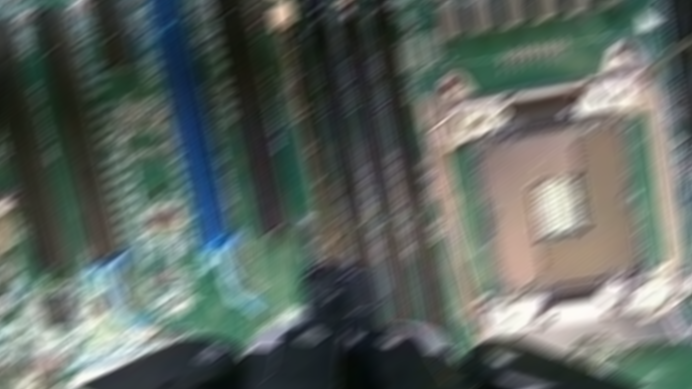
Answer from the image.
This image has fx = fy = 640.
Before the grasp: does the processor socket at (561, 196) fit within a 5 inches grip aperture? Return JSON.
{"value": true}
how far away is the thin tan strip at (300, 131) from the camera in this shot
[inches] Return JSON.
{"value_in": 8.5}
